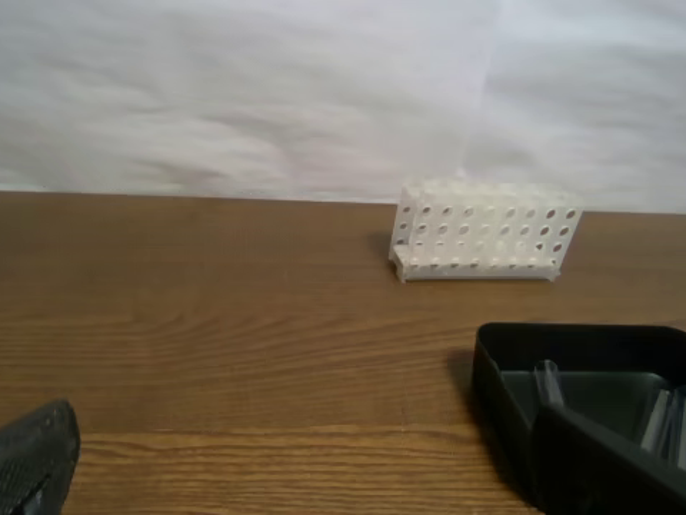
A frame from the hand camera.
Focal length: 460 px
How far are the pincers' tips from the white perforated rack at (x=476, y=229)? The white perforated rack at (x=476, y=229) is 40.9cm away.
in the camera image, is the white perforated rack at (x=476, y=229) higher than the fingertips Yes.
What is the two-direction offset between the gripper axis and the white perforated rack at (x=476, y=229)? Move the gripper 16.5cm to the right and 10.4cm down.
